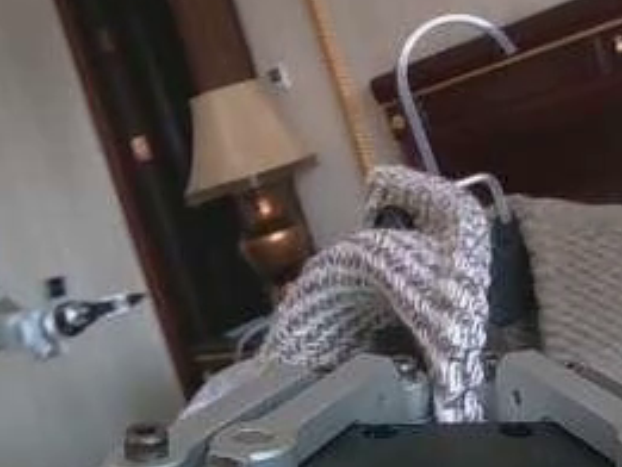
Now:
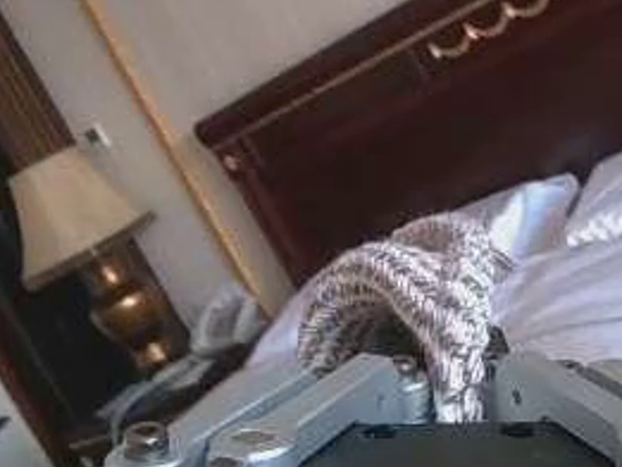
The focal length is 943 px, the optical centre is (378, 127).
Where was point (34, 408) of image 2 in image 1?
[171, 318]
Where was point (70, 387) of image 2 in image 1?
[206, 305]
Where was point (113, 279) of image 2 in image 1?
[266, 213]
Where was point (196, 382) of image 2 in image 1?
hidden
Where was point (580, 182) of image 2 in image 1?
out of view
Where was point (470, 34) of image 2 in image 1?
out of view
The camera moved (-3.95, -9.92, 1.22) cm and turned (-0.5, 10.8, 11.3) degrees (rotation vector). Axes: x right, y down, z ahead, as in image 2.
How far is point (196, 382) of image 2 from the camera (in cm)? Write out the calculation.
In image 1: hidden, so can't triangulate
Depth ≈ 247.5 cm
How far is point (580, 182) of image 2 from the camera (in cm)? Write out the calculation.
In image 1: out of view, so can't triangulate
Depth ≈ 222.4 cm
